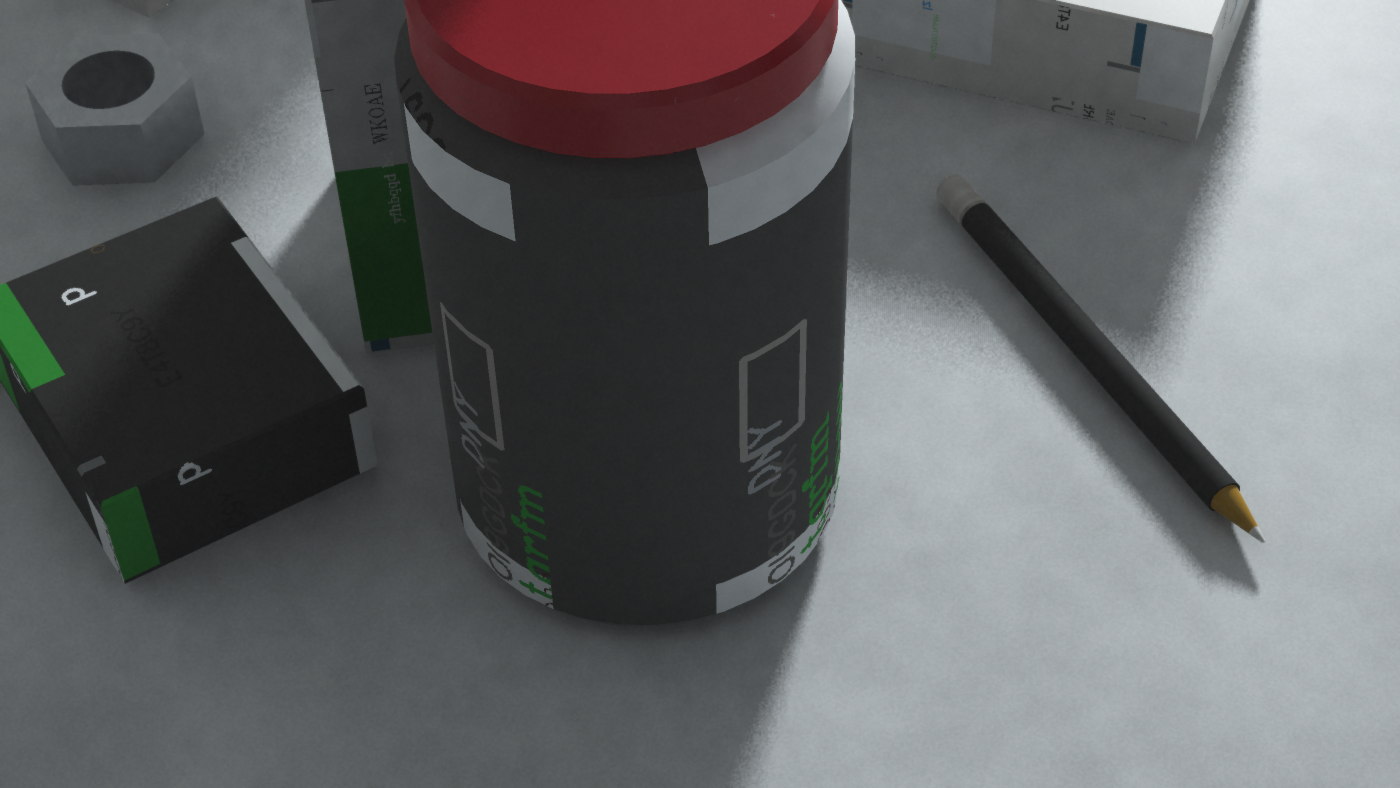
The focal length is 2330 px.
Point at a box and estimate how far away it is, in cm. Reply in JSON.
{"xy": [178, 387], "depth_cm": 53.2}
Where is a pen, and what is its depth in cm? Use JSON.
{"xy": [1098, 354], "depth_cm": 56.2}
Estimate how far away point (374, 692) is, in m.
0.507
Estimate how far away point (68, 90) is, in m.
0.627
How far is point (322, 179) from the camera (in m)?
0.623
